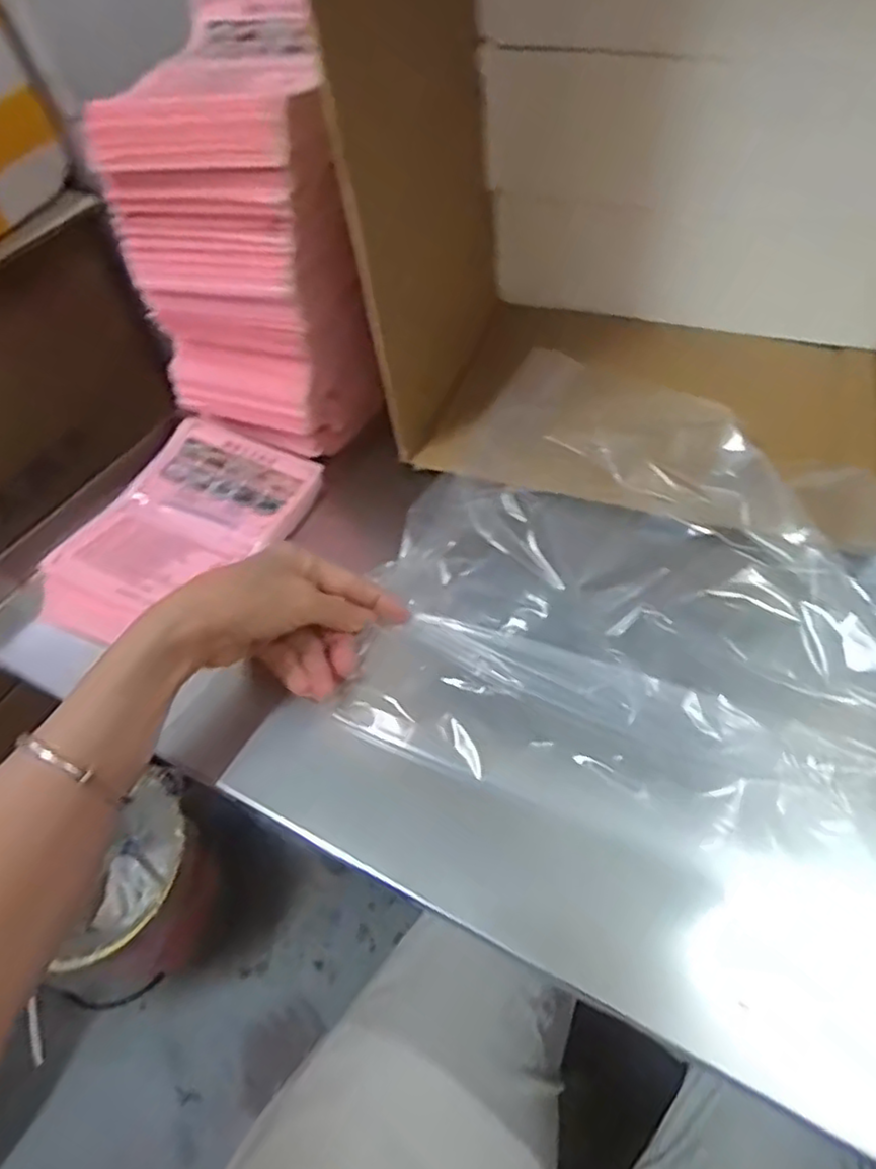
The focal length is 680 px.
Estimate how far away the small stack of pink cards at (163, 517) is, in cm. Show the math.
Opposite edges: (79, 635), (271, 446)
Physical size ≈ 19.8 cm
Apparent size = √((271 − 79)² + (635 − 446)²) = 269 px
Distance from the camera = focal length × physical size / apparent size = 680 × 19.8 / 269 = 50.1 cm
